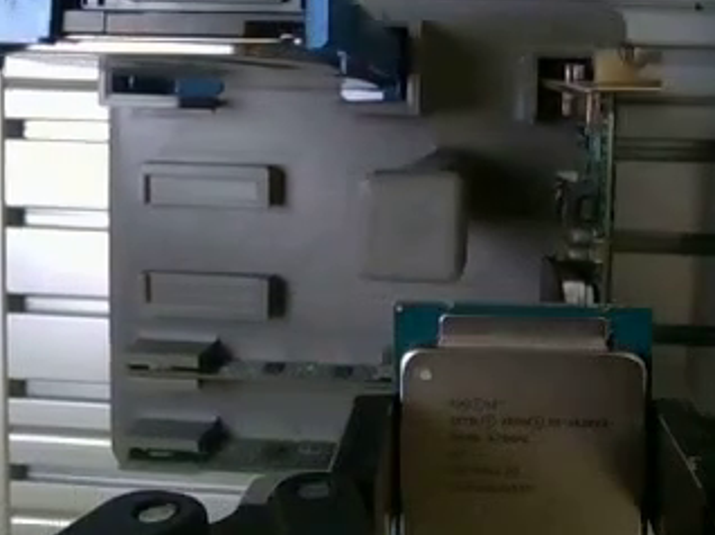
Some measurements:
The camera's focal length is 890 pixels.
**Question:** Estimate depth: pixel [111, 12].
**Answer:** It's about 22.4 centimetres away.

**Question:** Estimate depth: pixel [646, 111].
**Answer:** It's about 35.3 centimetres away.

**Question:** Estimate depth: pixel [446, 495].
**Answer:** It's about 14.1 centimetres away.

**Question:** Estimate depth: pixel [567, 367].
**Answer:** It's about 13.6 centimetres away.

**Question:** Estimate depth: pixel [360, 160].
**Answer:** It's about 36.6 centimetres away.

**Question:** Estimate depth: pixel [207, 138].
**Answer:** It's about 37.5 centimetres away.

